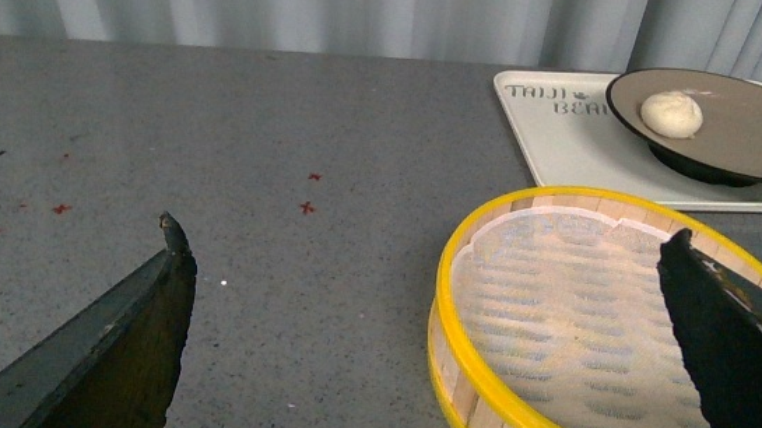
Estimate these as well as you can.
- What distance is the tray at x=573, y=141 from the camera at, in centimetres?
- 60.8 cm
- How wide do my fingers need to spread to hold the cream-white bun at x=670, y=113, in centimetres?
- 6.1 cm
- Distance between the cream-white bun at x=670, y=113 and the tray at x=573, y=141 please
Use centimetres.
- 10.0 cm
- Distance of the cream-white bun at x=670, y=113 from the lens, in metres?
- 0.577 m
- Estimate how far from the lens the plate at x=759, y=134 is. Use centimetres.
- 59.3 cm
